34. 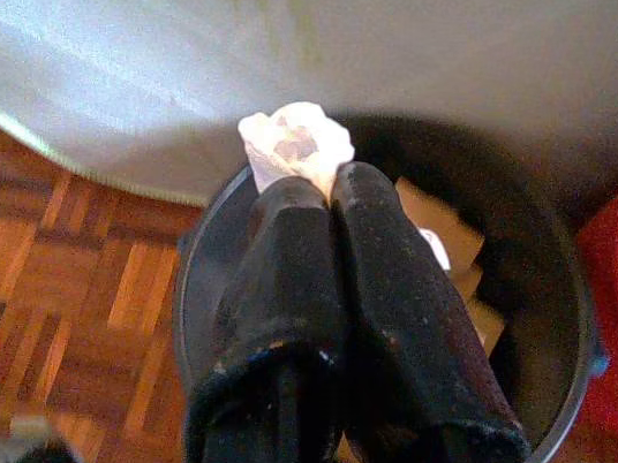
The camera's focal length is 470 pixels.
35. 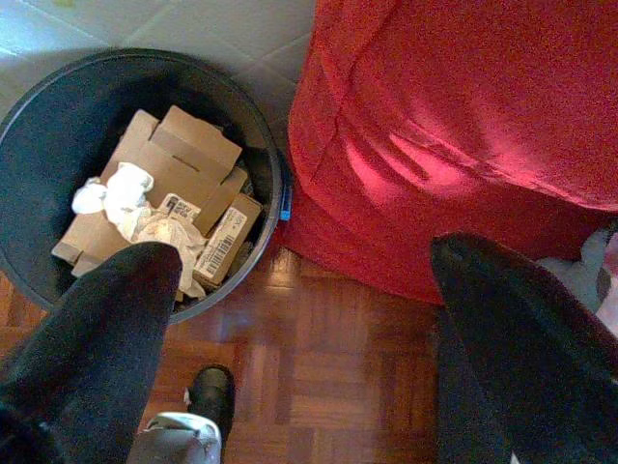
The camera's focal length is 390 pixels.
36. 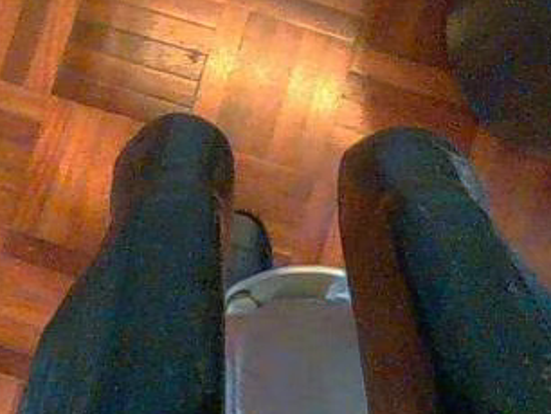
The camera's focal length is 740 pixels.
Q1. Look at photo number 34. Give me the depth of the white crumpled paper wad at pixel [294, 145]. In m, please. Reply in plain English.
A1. The white crumpled paper wad at pixel [294, 145] sits about 0.106 m away.

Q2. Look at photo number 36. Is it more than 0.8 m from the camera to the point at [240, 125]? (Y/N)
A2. N

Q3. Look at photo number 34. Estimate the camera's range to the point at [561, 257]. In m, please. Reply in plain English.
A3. About 0.318 m.

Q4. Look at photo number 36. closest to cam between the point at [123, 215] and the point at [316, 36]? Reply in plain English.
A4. It's the point at [123, 215].

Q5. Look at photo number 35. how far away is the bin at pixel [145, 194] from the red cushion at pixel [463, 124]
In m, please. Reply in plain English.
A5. ~0.444 m

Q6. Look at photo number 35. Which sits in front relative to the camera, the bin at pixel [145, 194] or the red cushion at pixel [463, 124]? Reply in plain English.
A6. That's the red cushion.

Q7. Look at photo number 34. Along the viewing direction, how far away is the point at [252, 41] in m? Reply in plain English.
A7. 0.297 m from the camera.

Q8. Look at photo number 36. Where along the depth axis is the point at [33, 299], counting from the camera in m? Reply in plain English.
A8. That's 0.642 m.

